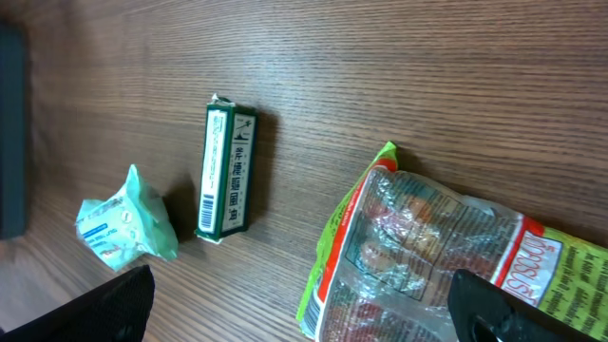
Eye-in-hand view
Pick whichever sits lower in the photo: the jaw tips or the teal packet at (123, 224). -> the jaw tips
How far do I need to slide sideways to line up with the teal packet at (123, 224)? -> left 5.8 inches
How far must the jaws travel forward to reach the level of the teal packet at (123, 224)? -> 5.4 inches
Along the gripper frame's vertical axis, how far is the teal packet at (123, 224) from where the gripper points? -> down 2.9 inches
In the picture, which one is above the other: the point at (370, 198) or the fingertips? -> the point at (370, 198)
